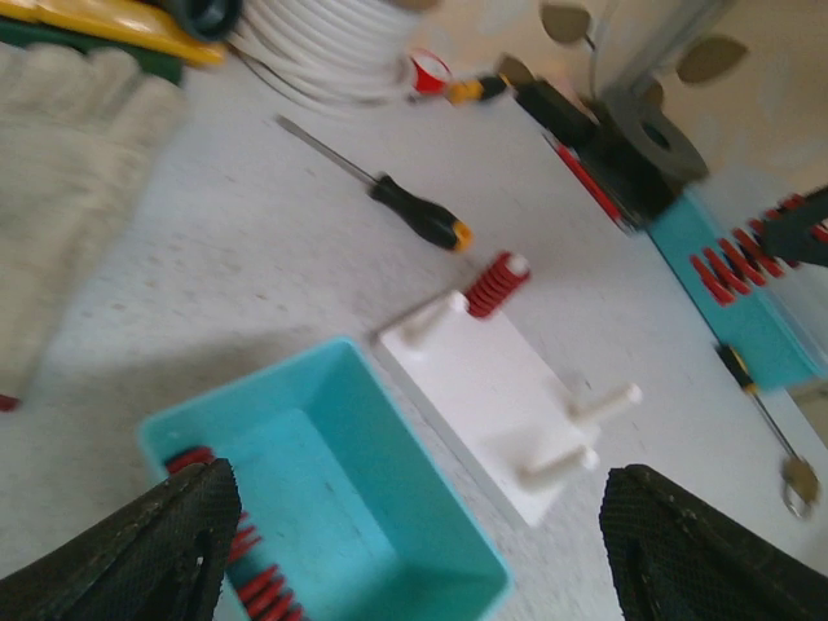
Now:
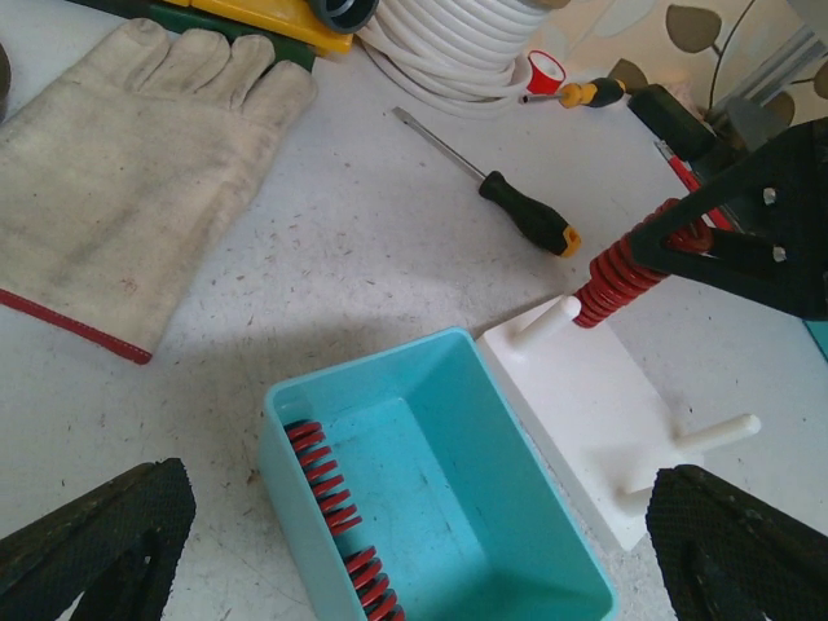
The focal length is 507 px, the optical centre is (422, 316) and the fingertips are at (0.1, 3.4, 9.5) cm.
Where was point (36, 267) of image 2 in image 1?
out of view
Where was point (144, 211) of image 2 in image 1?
out of view
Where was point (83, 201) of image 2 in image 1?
out of view
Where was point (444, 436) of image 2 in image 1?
[344, 443]
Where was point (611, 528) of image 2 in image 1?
[517, 508]
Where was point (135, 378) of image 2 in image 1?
[2, 427]
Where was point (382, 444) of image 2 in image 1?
[283, 459]
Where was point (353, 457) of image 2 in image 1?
[253, 476]
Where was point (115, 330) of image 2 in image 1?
out of view
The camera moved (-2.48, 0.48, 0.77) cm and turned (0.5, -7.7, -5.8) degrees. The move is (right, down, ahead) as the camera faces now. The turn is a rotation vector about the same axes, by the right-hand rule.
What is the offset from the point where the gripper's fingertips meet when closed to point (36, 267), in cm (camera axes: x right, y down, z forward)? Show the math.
Same point in image 1: out of view, so can't triangulate
Estimated depth ≈ 23.8 cm
Right of the camera ≈ -18.4 cm
Down from the camera ≈ -2.4 cm
Offset = (right, down, depth) - fingertips = (-18.4, -2.4, 23.8) - (0.1, 3.4, 9.5) = (-18.5, -5.8, 14.3) cm
Between the fingers? no
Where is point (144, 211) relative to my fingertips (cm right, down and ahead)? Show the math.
Same point in image 1: out of view, so can't triangulate
Estimated depth ≈ 27.3 cm
Right of the camera ≈ -15.2 cm
Down from the camera ≈ -5.7 cm
Offset = (right, down, depth) - fingertips = (-15.2, -5.7, 27.3) - (0.1, 3.4, 9.5) = (-15.3, -9.1, 17.8) cm
Between the fingers? no
